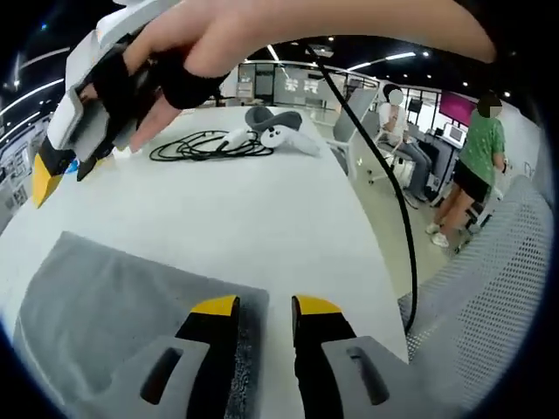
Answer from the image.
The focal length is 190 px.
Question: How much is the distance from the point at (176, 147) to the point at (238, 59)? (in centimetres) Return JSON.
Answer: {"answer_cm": 44.0}

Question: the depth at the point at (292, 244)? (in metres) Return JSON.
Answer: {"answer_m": 0.185}

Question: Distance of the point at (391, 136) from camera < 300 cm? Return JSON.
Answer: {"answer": true}

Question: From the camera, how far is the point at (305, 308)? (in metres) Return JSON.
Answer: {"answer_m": 0.090}

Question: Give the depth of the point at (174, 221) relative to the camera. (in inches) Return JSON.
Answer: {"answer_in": 7.9}

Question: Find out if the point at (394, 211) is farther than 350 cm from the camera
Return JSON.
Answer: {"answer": false}

